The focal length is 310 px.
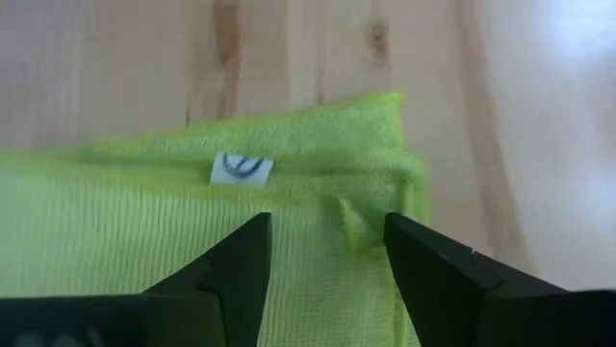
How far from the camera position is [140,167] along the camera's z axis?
0.124 m

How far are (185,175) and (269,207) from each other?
1.40 inches

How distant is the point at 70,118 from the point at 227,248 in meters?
0.105

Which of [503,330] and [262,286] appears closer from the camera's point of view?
[503,330]

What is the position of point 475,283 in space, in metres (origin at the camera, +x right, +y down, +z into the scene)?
(0.033, 0.022, 0.061)

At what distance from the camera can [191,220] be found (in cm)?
12.0

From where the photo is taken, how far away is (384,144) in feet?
0.418

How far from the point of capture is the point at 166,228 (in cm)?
11.9

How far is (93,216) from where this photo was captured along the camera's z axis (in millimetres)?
119

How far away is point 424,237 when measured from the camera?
85mm

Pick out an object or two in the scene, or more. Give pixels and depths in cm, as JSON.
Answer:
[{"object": "folded lime green towel", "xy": [203, 231], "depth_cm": 12.0}]

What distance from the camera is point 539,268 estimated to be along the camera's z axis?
0.130 meters

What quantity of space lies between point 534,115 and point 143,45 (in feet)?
0.582

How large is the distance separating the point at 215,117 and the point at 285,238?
6.0cm

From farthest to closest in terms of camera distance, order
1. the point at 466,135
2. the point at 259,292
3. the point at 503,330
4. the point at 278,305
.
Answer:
the point at 466,135
the point at 278,305
the point at 259,292
the point at 503,330

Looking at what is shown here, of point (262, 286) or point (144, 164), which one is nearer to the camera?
point (262, 286)

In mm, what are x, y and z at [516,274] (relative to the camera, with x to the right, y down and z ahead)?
(44, 21, 65)

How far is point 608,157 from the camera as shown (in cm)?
13.8
